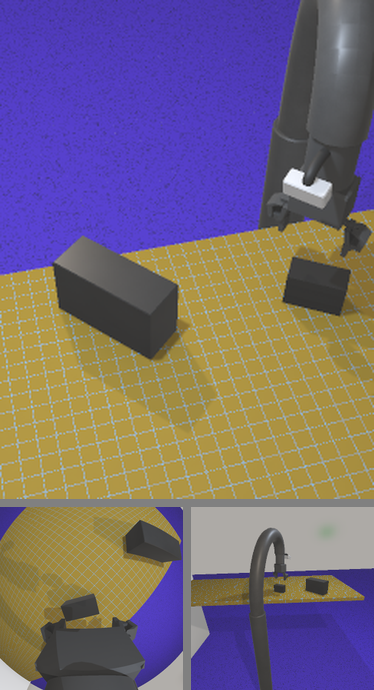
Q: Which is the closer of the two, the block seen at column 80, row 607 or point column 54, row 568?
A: block seen at column 80, row 607
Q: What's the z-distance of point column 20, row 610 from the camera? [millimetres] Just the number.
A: 251
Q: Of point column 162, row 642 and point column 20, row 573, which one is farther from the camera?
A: point column 162, row 642
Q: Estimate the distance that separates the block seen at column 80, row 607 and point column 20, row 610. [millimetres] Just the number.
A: 254
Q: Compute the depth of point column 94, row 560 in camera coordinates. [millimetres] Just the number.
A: 230
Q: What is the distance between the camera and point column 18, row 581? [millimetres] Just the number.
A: 228
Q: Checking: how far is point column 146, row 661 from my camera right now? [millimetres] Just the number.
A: 1426
